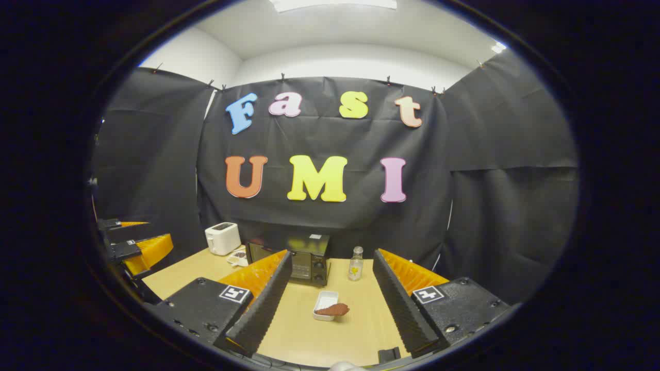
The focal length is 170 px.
[INFO] the small white tray @ (325, 305) distance from lens: 0.46 meters.
[INFO] the oven @ (304, 260) depth value: 0.58 meters.
[INFO] distance from camera to the spot at pixel (231, 195): 0.96 meters.
[INFO] distant one of the spot at pixel (357, 276), the spot at pixel (416, 238): The spot at pixel (416, 238).
[INFO] est. distance the oven @ (304, 260) to the small white tray @ (325, 305): 0.22 meters.
